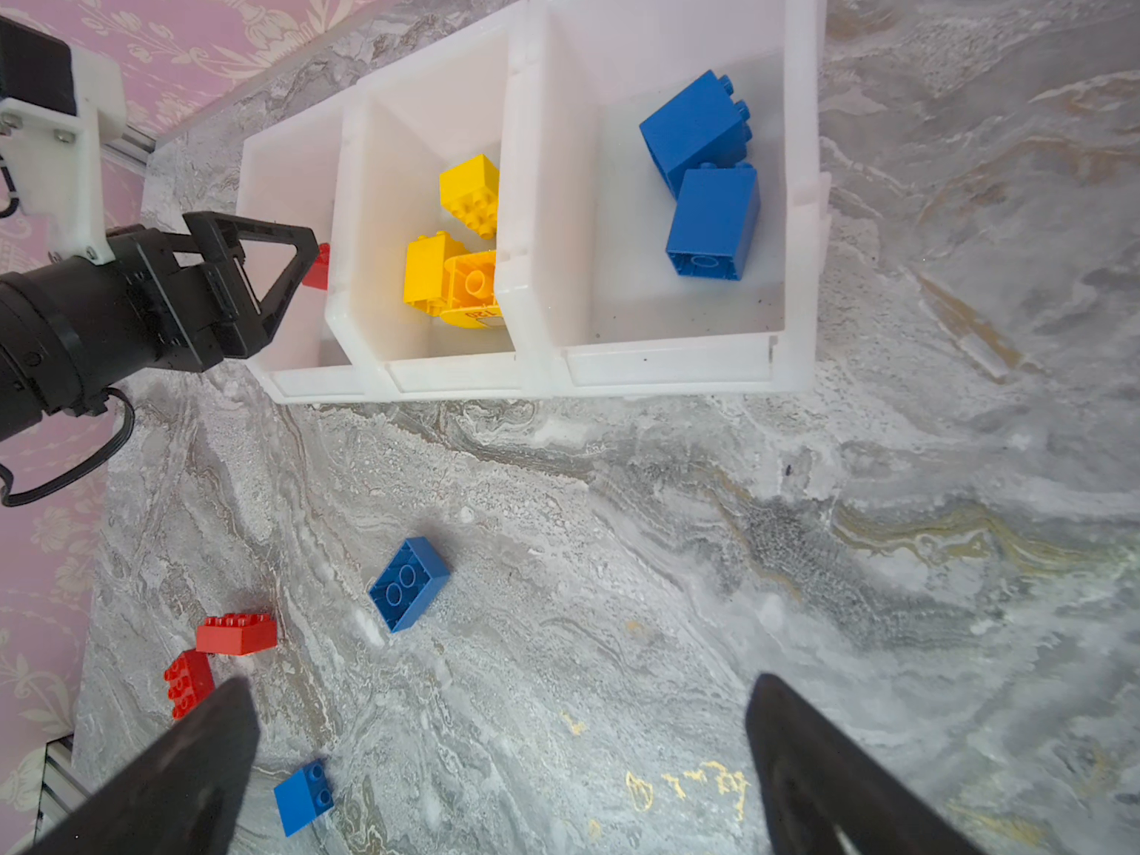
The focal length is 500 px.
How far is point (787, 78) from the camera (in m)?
0.180
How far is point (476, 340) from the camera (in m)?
0.332
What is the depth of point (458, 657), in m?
0.317
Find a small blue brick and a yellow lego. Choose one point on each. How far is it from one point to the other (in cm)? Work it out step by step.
Small blue brick: pixel (717, 210), depth: about 23.0 cm
Yellow lego: pixel (471, 182), depth: about 28.9 cm
Offset in the image plane: about 12.3 cm
Depth offset = 28.9 - 23.0 = 5.9 cm
Straight-line distance = sqrt(offset in the image plane^2 + depth offset^2) = sqrt(12.3^2 + 5.9^2) = 13.6 cm
